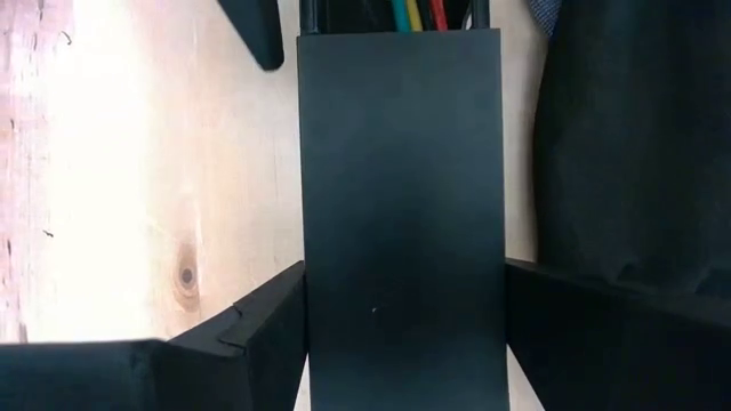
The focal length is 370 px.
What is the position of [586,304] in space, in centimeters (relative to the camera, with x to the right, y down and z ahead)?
(3.8, 1.6, 6.3)

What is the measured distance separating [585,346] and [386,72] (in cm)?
6.8

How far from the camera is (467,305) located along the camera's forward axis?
0.280 ft

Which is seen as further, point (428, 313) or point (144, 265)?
point (144, 265)

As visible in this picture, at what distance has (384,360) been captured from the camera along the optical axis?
0.086m

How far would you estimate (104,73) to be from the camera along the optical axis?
141 millimetres

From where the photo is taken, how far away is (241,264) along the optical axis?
0.137m

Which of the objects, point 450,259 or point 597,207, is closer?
point 450,259

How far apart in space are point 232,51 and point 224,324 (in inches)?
4.48

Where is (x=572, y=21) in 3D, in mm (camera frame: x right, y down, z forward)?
(68, -63, 121)

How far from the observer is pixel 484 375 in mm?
86

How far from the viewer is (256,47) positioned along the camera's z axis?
93 mm

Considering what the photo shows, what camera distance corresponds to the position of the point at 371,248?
85mm

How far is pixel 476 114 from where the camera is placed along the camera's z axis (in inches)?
3.33

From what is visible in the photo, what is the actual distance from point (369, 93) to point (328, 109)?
0.40 inches

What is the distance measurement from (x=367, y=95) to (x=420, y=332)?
5.6cm
